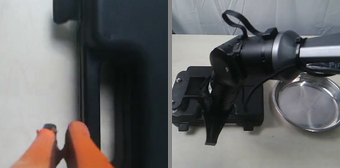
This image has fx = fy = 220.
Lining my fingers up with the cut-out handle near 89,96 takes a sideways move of 0.021 metres to the right.
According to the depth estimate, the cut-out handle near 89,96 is 0.174 metres from the camera.
